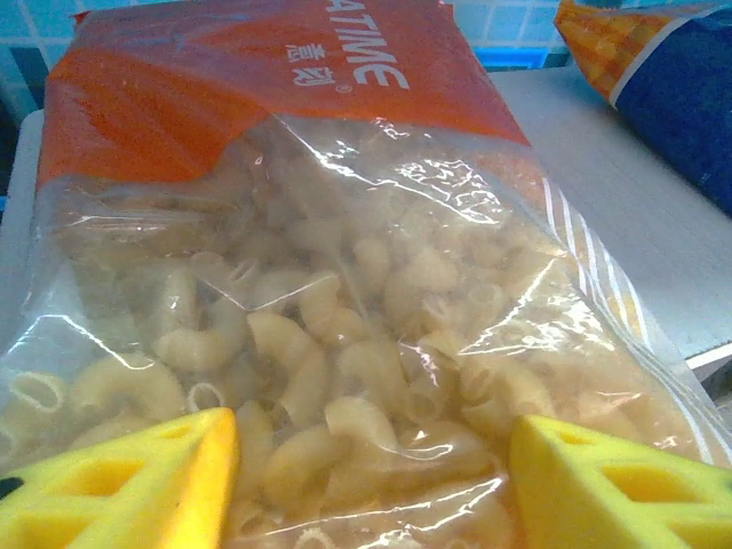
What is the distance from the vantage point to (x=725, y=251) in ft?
0.610

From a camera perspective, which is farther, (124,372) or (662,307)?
(662,307)

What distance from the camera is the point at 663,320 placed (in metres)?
0.159

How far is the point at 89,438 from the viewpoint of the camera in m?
0.079

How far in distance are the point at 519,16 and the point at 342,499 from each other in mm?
459

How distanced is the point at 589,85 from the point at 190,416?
10.38 inches

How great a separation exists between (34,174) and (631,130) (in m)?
0.286

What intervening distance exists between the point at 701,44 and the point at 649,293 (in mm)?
128

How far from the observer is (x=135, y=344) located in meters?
0.090

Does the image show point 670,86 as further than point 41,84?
No

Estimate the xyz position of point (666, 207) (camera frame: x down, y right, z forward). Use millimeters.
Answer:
(-30, 137, 201)

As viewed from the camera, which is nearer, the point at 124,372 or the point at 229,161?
the point at 124,372

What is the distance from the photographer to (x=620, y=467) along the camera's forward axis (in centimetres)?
6.8

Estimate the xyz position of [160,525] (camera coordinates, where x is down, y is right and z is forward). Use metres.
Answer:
(0.036, -0.029, 0.063)

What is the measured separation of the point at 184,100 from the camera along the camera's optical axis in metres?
0.130

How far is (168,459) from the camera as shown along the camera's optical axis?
0.229 feet

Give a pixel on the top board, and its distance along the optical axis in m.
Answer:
(641,219), 0.194 m

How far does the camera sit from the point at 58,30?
0.335m
